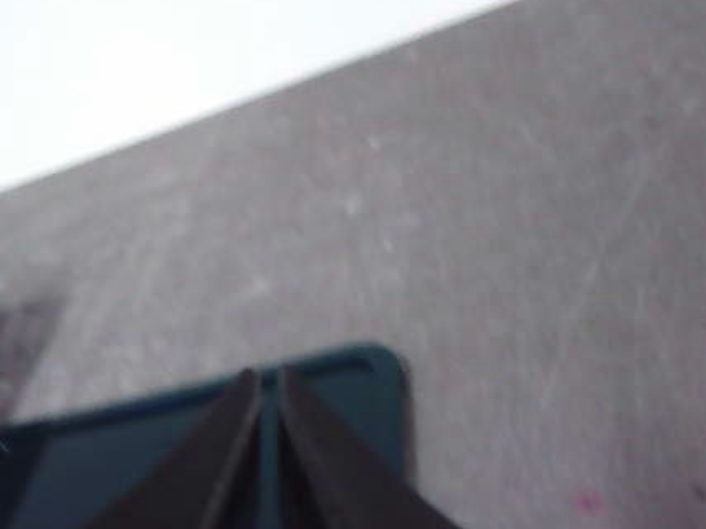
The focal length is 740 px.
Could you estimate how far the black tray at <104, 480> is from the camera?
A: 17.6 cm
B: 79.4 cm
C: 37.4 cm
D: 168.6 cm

C

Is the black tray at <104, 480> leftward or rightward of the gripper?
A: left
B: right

A

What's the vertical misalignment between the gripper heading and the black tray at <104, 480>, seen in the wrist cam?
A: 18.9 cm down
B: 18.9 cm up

A

